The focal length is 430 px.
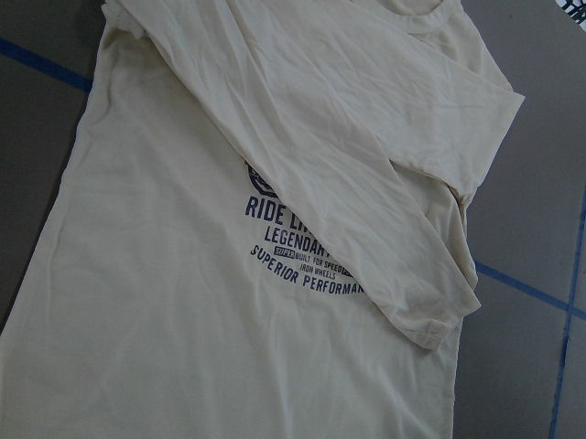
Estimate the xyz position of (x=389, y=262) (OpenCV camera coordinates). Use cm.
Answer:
(9.3, 3.9, 41.0)

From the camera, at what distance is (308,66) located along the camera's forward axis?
0.385m

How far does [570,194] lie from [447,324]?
29.7 centimetres

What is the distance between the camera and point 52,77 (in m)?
0.287

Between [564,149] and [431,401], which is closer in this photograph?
[431,401]

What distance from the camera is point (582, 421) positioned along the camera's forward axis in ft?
1.813

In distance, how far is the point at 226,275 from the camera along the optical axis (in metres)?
0.334

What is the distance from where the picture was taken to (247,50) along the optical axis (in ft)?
1.173

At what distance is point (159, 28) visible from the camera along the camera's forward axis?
31.9cm

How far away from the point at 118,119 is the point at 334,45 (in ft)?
0.693

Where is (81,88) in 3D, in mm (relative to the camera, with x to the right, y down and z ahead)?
(-147, -93, 295)

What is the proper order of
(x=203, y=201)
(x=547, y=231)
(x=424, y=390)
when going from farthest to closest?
1. (x=547, y=231)
2. (x=424, y=390)
3. (x=203, y=201)

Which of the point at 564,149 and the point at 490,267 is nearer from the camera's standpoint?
the point at 490,267

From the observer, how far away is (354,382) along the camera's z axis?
382mm

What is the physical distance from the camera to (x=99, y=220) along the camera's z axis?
295 millimetres

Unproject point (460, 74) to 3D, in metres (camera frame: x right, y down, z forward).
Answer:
(0.188, -0.167, 0.480)

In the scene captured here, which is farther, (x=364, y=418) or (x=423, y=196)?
(x=423, y=196)

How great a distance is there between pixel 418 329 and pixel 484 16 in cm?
38.3

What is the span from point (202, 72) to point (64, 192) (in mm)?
137

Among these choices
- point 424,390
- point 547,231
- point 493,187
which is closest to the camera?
point 424,390

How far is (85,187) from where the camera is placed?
0.957 ft

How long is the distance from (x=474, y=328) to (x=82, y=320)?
0.390m

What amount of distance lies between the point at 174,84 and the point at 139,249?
129 millimetres
